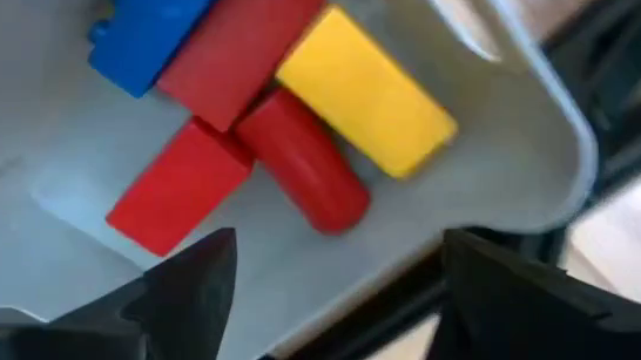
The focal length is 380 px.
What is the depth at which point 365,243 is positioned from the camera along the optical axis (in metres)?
0.169

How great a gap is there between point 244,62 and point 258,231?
96mm

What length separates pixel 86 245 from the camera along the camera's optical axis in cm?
20.4

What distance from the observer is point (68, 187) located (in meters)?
0.194

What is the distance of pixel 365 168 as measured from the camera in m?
0.180

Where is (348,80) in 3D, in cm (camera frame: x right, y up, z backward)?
(1.0, 3.6, -13.8)

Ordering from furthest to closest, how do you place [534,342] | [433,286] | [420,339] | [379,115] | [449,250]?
1. [420,339]
2. [433,286]
3. [379,115]
4. [449,250]
5. [534,342]

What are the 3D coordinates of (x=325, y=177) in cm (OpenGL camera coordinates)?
(0.2, 0.1, -16.3)

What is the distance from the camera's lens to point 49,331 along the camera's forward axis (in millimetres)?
39

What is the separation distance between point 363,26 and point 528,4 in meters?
0.067

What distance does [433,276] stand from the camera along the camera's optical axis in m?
0.197

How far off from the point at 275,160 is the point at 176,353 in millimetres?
99

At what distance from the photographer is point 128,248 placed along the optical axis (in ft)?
0.697

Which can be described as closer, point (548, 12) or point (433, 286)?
point (548, 12)

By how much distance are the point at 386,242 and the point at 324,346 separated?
0.326 ft

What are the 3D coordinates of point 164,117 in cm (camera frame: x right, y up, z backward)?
(-7.3, 2.9, -17.6)

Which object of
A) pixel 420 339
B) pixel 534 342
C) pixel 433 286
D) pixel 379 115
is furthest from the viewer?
pixel 420 339

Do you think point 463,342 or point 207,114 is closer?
point 463,342

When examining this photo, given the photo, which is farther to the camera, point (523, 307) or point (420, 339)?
point (420, 339)

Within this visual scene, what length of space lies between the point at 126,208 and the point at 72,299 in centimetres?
5.9

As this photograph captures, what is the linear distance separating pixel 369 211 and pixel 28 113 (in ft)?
0.543

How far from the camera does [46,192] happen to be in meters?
0.195

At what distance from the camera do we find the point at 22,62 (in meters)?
0.160
